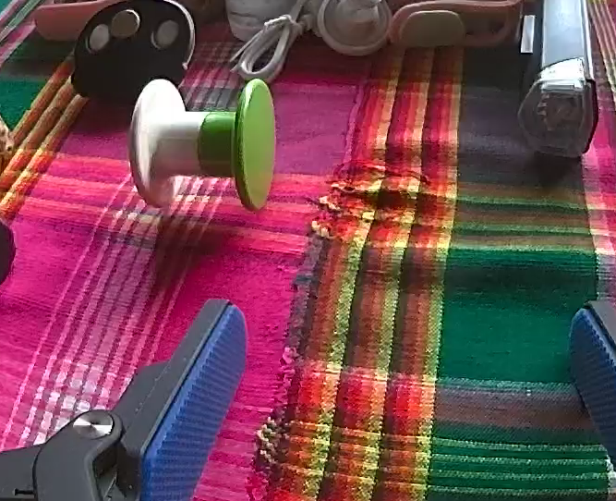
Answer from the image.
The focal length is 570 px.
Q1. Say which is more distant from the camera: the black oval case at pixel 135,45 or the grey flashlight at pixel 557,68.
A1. black oval case

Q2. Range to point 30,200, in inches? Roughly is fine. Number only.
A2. 7

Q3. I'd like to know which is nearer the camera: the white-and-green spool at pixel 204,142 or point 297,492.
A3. point 297,492

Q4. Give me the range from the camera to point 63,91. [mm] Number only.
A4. 197

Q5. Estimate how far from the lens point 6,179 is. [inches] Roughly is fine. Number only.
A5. 7

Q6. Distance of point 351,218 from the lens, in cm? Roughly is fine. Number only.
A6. 15

